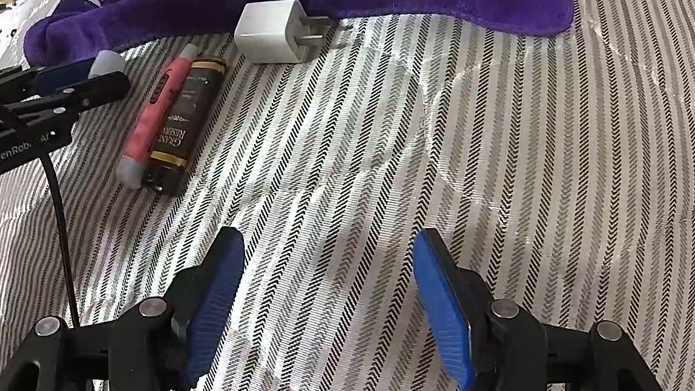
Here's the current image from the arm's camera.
<question>Do you know how wide the white charger at (270,31) is?</question>
<answer>32 mm.</answer>
